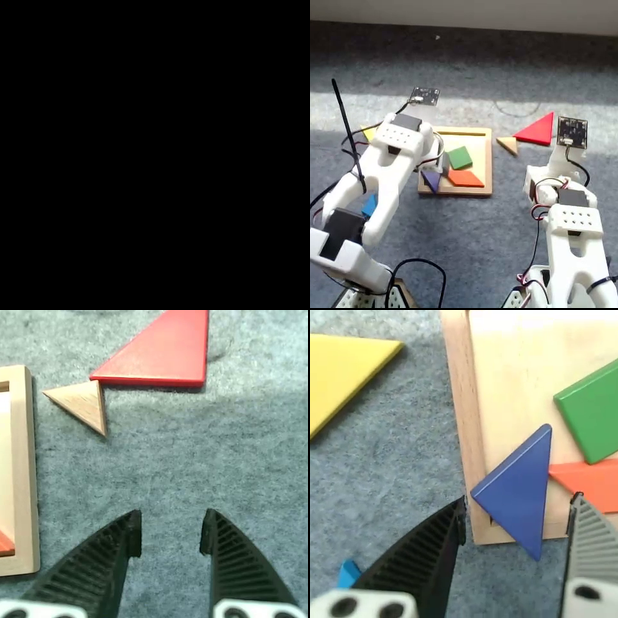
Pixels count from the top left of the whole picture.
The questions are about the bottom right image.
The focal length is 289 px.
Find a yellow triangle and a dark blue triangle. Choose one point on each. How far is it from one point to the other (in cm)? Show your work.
Yellow triangle: pixel (321, 371), depth ≈ 11.8 cm
Dark blue triangle: pixel (520, 490), depth ≈ 13.0 cm
Difference in the image plane ≈ 9.6 cm
Depth difference = 13.0 - 11.8 = 1.2 cm
Distance = √(difference in the image plane² + depth difference²) = √(9.6² + 1.2²) = 9.7 cm
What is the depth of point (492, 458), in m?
0.138
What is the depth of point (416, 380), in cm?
12.8
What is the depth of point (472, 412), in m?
0.126
